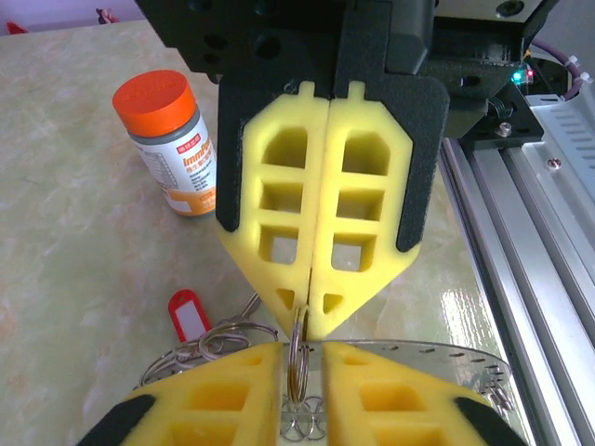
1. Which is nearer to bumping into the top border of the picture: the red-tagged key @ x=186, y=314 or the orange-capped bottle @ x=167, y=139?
the orange-capped bottle
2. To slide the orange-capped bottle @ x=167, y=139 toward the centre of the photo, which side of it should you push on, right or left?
left
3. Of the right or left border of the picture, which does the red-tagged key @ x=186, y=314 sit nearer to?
left
